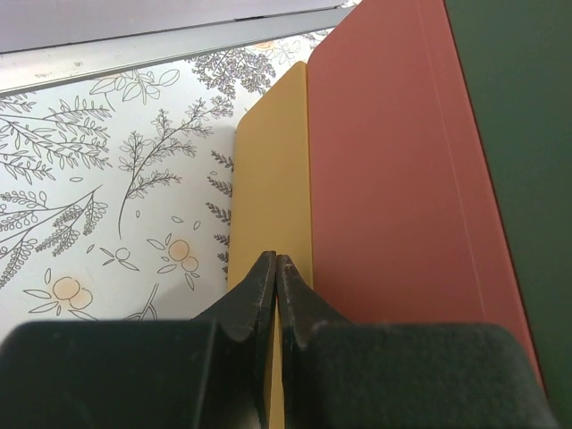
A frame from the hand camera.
Out of the spot at pixel <375, 316> and the spot at pixel <486, 239>, the one further from the camera is the spot at pixel <375, 316>.
distance from the spot at pixel <170, 217> to the spot at pixel <375, 316> is roughly 12.7 centimetres
From the lens, the spot at pixel <434, 269> is about 11.3 centimetres away.
By my estimate, the spot at pixel <170, 217> is 19.9 centimetres from the camera.
The spot at pixel <365, 248> lies at roughly 13.6 centimetres from the camera.
Seen from the camera, the spot at pixel <534, 289> lies at a depth of 9.2 centimetres.
The spot at pixel <515, 160> appears at a camera distance of 10.2 centimetres.
distance from the spot at pixel <515, 160> to the spot at pixel <534, 289> is roughly 3.7 centimetres
